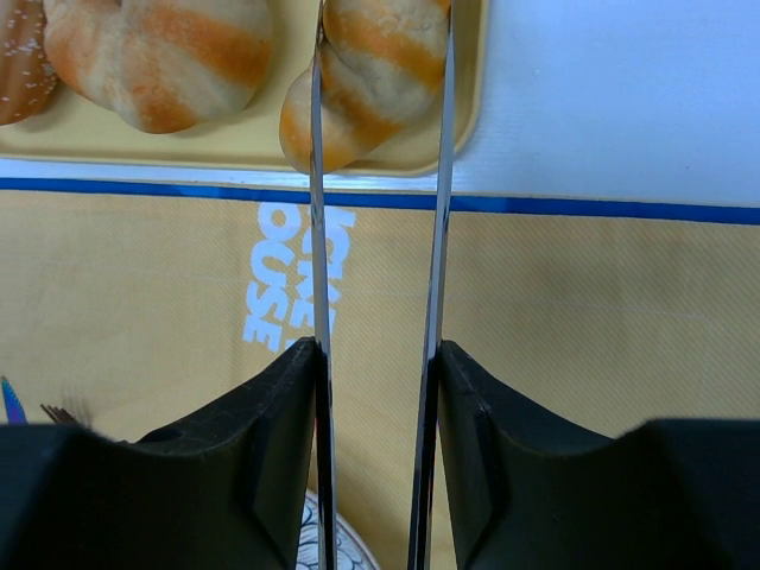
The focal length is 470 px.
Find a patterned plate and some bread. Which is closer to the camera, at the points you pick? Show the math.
Patterned plate: at (352, 545), depth ≈ 26.0 cm
Bread: at (172, 64), depth ≈ 20.4 cm
Compare the depths: 20.4 < 26.0
Answer: bread
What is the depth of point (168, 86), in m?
0.210
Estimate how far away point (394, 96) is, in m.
0.192
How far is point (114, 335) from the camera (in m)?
0.293
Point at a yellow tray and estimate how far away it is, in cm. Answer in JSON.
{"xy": [75, 131], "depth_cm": 27.3}
